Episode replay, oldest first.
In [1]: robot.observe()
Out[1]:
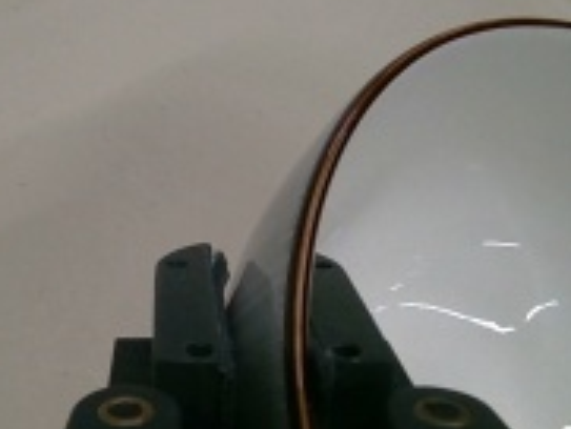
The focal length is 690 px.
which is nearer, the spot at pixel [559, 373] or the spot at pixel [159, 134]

The spot at pixel [559, 373].

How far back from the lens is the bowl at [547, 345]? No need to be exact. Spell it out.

Fourteen centimetres.

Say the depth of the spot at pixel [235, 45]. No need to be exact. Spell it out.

Nineteen centimetres.

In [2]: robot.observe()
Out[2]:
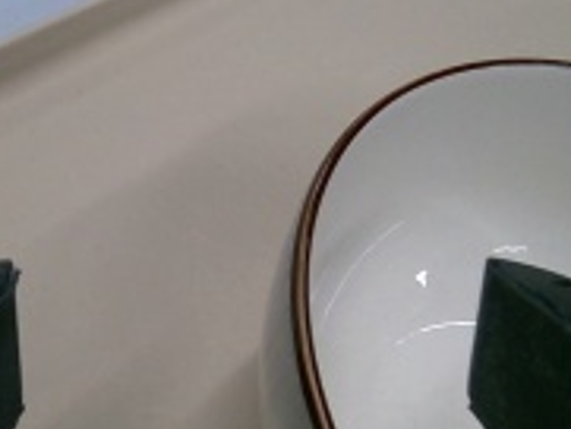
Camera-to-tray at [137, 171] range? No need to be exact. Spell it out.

Seventeen centimetres.

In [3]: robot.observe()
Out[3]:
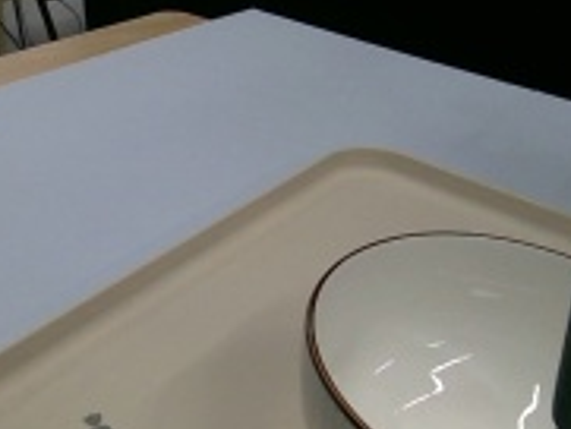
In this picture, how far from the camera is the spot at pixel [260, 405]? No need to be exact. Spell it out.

Twenty-four centimetres.

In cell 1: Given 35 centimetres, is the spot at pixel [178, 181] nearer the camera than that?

Yes.

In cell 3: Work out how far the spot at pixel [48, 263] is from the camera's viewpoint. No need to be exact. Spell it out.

Thirty centimetres.

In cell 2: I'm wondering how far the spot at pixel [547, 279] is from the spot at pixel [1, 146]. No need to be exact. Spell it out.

Thirteen centimetres.

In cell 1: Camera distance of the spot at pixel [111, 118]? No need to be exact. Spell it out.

Sixteen centimetres.

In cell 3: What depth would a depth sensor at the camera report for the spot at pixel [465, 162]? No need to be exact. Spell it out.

Forty-four centimetres.

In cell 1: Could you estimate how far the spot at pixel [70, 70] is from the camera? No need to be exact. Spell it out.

Sixteen centimetres.

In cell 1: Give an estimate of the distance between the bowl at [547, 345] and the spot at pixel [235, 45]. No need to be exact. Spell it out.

Eleven centimetres.

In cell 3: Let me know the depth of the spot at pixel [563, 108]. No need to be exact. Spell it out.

Fifty-three centimetres.

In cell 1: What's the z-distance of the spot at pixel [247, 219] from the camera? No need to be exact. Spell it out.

Sixteen centimetres.

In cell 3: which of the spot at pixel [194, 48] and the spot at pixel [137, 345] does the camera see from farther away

The spot at pixel [194, 48].

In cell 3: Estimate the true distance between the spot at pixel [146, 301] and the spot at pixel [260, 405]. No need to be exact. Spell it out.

Seven centimetres.

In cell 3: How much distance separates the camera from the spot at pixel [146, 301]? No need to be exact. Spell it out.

Twenty-eight centimetres.

